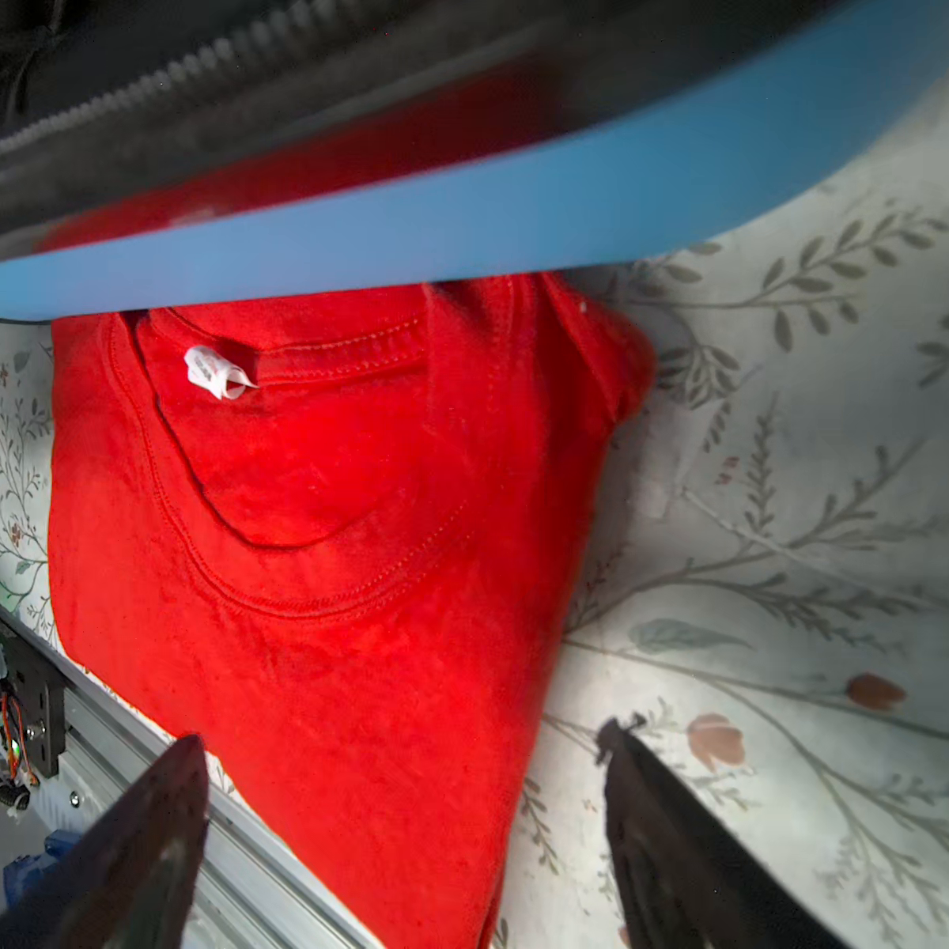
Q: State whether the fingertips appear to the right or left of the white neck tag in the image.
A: Right
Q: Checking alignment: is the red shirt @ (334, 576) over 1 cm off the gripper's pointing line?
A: Yep
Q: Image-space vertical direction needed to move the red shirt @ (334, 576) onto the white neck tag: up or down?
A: Up
